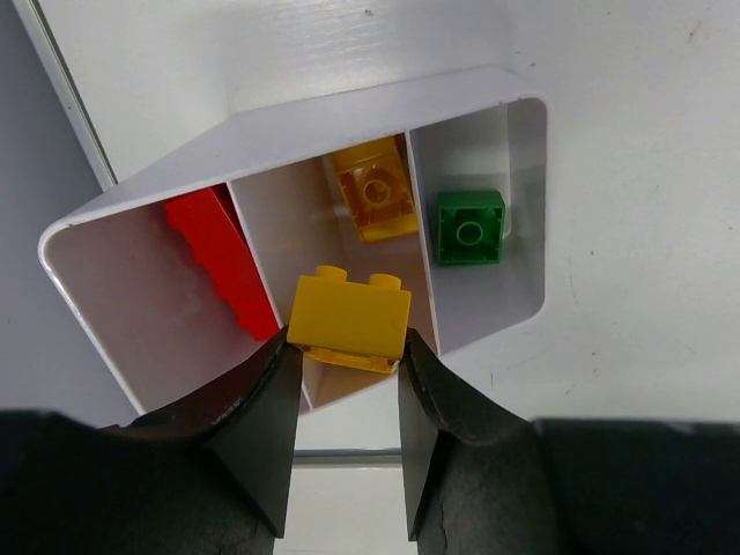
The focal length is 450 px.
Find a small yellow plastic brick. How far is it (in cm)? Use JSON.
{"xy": [349, 312], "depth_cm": 13.0}
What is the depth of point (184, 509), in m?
0.059
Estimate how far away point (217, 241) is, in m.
0.158
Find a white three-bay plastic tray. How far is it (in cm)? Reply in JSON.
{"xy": [525, 231], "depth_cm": 20.9}
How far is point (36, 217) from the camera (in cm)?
25.0
